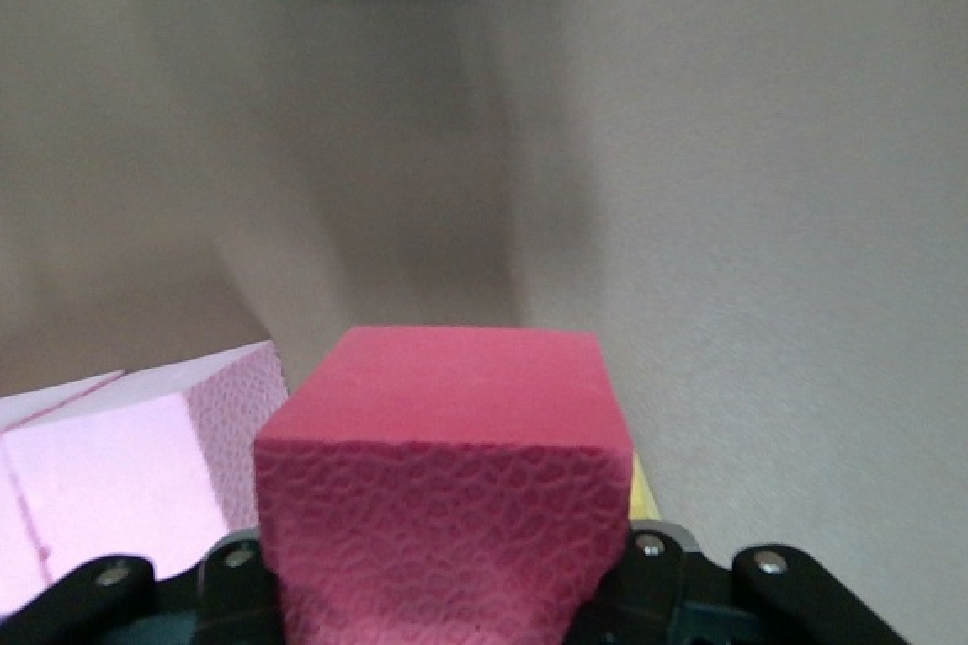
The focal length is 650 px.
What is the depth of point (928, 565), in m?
0.237
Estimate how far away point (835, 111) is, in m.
0.221
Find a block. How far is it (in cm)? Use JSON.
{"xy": [443, 475], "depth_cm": 10.1}
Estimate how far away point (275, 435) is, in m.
0.101
